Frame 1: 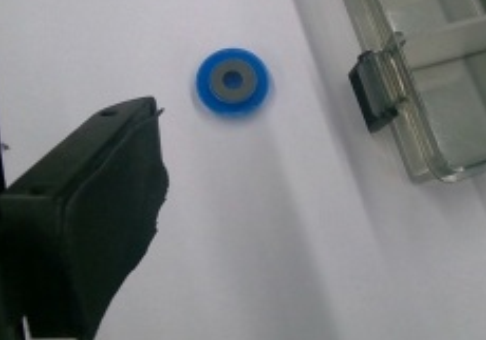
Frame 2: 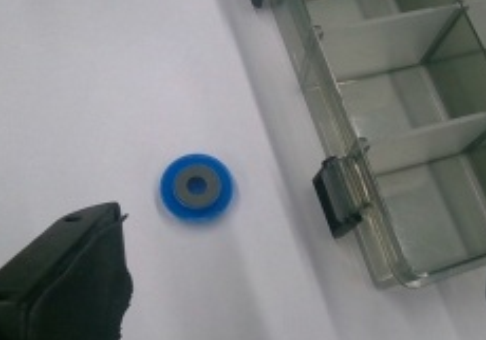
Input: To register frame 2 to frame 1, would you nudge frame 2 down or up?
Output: up
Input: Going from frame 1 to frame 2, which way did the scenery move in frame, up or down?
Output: down
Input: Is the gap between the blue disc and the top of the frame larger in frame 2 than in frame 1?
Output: yes
